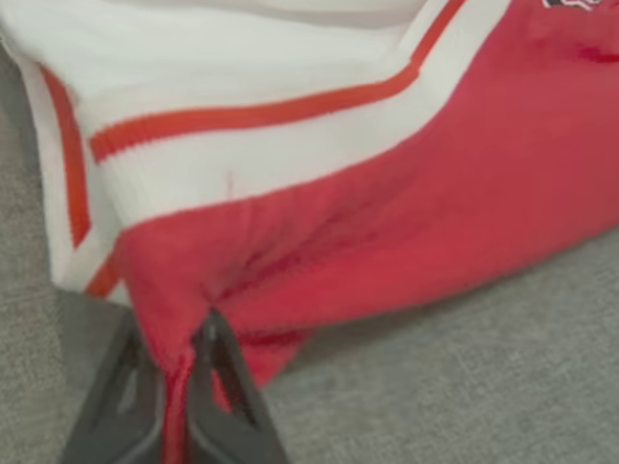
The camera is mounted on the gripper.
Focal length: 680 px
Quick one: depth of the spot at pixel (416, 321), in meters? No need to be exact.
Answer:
0.17 meters
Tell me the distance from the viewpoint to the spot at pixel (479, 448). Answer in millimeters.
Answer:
153 millimeters
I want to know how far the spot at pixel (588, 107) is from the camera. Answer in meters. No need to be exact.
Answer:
0.21 meters
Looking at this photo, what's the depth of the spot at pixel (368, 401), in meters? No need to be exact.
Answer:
0.15 meters
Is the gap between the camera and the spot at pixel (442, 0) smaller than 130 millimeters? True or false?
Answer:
False
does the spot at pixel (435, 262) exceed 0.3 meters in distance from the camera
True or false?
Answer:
False
